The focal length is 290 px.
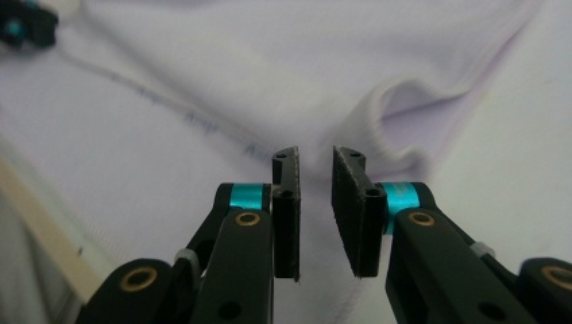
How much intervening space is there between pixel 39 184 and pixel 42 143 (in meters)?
0.04

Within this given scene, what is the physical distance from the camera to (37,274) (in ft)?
0.48

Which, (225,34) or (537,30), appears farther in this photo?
(225,34)

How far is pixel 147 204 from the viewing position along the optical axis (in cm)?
15.6

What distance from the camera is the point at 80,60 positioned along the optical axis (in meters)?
0.25

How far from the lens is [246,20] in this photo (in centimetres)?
24.0

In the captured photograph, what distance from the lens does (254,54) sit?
214mm

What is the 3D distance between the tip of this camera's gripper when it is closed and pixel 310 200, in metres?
0.03

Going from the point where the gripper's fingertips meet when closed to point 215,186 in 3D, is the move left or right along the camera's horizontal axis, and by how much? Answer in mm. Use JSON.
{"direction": "left", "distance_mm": 46}

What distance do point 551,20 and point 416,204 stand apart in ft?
0.66

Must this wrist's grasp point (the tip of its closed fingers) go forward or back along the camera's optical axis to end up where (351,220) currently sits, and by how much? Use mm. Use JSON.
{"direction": "back", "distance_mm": 34}

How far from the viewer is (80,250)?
0.483 feet

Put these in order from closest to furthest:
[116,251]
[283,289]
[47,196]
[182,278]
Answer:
[182,278], [283,289], [116,251], [47,196]

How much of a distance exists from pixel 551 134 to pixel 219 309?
17.5 centimetres

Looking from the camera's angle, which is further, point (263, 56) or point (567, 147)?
point (263, 56)

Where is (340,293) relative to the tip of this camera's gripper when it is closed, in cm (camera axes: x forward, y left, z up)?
(0.6, -1.4, -4.7)

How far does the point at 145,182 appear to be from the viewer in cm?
16.4

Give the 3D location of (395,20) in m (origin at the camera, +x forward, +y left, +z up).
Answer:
(0.209, -0.079, 0.101)

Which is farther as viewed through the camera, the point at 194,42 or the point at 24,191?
the point at 194,42

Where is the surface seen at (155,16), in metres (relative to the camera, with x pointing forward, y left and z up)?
(0.268, 0.119, 0.133)

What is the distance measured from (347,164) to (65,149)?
7.55 inches

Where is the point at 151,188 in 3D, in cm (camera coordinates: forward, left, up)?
(16.1, 7.4, -1.5)

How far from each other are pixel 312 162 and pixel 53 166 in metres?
0.16

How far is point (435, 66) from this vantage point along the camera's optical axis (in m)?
0.18

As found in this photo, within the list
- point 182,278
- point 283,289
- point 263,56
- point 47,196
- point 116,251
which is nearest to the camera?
point 182,278

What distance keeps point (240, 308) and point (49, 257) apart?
0.16 meters

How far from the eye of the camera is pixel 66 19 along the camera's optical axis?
11.59 inches
